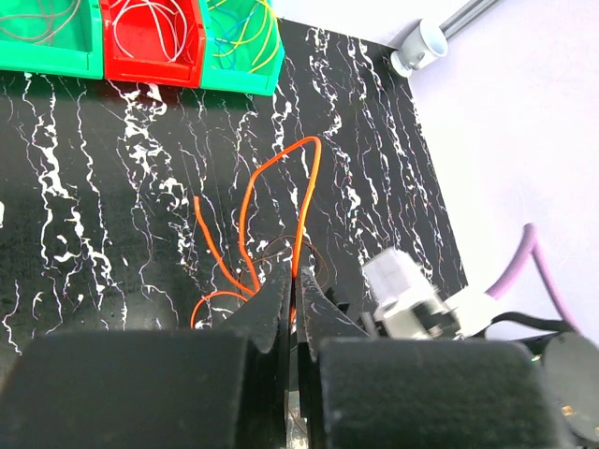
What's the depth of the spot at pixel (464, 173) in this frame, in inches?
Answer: About 31.5 in from the camera.
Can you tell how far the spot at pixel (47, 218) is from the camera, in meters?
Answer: Close to 0.397 m.
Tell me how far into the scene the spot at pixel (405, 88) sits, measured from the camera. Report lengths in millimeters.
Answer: Close to 829 mm.
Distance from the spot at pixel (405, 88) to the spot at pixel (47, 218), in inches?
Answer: They're about 29.2 in apart.
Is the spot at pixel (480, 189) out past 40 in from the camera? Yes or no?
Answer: no
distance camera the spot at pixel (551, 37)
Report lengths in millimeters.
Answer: 647 mm or so.
